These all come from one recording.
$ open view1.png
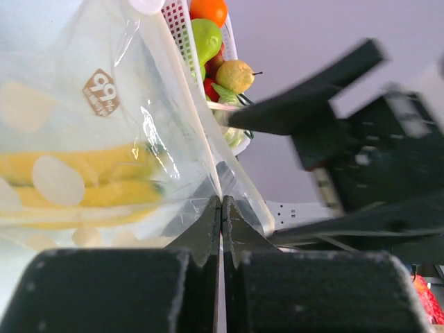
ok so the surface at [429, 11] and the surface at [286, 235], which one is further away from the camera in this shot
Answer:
The surface at [429, 11], by depth.
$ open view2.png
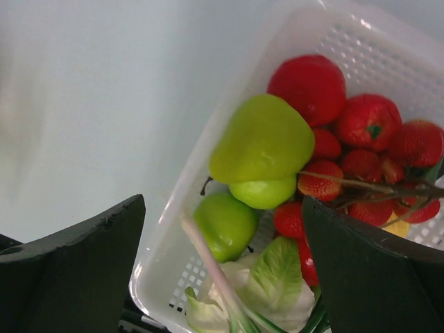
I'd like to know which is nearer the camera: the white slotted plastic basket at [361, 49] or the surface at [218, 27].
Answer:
The white slotted plastic basket at [361, 49].
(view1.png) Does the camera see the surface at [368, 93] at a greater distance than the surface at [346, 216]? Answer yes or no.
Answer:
yes
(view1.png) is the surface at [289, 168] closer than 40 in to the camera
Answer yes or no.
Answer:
yes
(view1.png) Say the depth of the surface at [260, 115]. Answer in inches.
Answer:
8.3 in.
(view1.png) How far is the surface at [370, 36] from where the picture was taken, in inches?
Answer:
Estimated at 25.3 in.
